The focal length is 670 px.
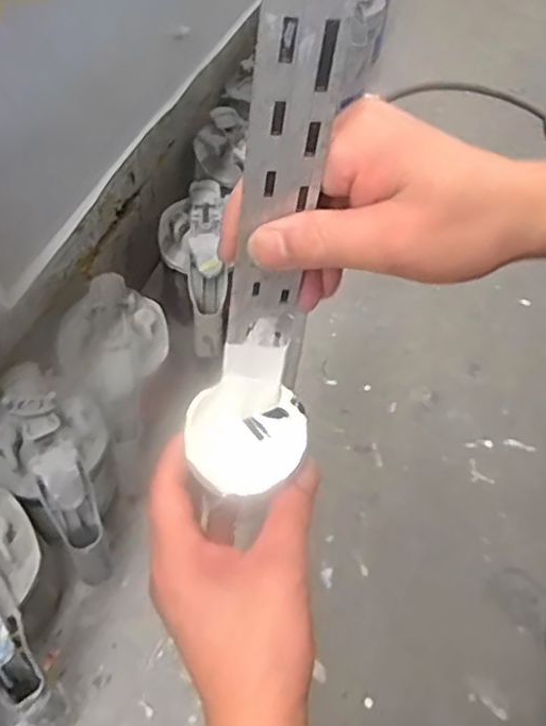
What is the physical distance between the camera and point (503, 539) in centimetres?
76.6

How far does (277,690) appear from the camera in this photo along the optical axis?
0.32m

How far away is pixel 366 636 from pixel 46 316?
44.8 centimetres

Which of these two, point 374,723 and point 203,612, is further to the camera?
point 374,723

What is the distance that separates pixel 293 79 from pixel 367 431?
62.1cm

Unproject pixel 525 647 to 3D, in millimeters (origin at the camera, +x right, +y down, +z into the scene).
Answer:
(246, 271, 710)

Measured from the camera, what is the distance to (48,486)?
56.6 cm

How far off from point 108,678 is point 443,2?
1300mm

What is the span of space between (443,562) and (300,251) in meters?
0.57

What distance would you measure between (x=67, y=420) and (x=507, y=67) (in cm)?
119.3

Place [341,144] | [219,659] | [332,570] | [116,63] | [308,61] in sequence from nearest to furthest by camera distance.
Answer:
[308,61] < [341,144] < [219,659] < [116,63] < [332,570]

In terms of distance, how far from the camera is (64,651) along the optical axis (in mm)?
669

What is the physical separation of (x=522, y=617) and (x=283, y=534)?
0.47 meters

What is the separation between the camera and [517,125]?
1.22 meters

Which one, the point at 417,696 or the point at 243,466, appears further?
the point at 417,696

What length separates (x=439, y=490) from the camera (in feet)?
2.59

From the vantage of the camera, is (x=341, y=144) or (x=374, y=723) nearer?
(x=341, y=144)

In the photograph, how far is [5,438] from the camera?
0.61 meters

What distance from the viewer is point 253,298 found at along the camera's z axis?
1.038 feet

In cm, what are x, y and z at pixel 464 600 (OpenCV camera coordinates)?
(19.5, 23.4, 73.1)

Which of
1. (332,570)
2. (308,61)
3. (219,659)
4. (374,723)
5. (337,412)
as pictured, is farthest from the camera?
(337,412)

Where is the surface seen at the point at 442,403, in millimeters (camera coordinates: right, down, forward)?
(210, 44, 852)

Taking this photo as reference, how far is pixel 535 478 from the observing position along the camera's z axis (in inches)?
31.73
